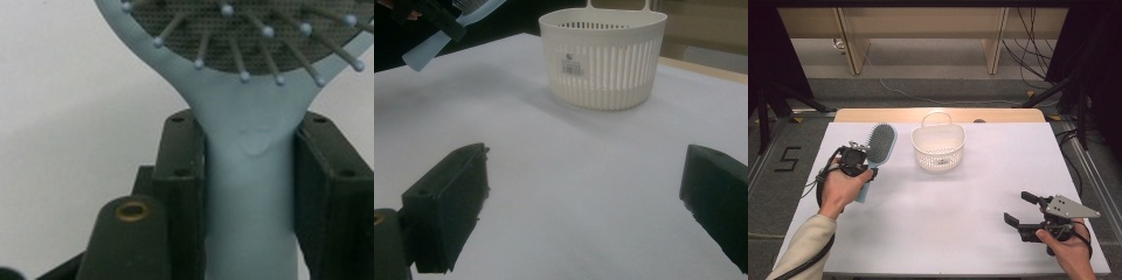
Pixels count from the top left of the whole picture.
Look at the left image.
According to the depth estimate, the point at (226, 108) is 0.083 m from the camera.
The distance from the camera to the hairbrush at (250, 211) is 0.089 m.
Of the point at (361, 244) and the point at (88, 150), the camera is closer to the point at (361, 244).
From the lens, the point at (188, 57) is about 0.082 m away.
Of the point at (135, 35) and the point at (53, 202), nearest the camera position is the point at (135, 35).
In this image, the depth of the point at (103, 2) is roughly 0.080 m.
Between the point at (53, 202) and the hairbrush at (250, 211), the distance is 0.125 m.
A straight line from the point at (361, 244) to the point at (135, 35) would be 0.057 m long.
